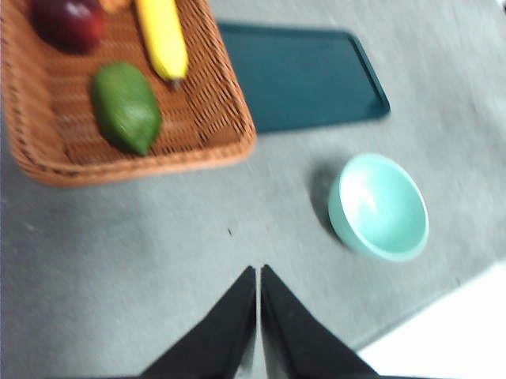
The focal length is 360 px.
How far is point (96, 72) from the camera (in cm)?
31.2
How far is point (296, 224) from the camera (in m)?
0.405
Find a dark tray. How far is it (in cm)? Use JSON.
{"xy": [300, 75], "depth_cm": 49.8}
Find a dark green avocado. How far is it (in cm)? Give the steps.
Position in the image: (125, 108)
Edge pixels: (95, 120), (155, 100)
Span in pixels = sqrt((155 - 95)^2 + (120 - 100)^2) = 63 px
Real span: about 5.4 cm
Distance = focal length * real span / span in pixels = 360 * 5.4 / 63 = 30.9 cm
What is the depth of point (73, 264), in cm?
29.7
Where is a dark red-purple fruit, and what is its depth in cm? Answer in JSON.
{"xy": [67, 20], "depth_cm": 31.3}
